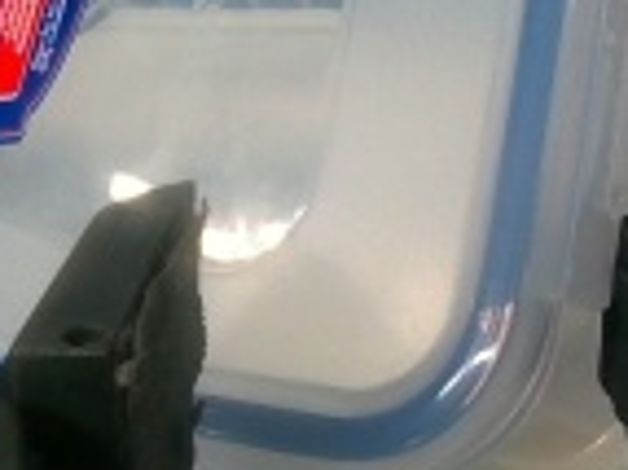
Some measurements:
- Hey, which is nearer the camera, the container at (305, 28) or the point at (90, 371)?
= point at (90, 371)
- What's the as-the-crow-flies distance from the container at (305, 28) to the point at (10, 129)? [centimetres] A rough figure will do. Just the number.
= 7
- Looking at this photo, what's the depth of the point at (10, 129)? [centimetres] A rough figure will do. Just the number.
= 18
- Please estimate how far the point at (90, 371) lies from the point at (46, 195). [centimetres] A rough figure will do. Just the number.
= 11
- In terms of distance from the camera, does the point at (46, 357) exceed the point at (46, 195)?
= No.
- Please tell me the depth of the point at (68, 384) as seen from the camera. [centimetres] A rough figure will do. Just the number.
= 7
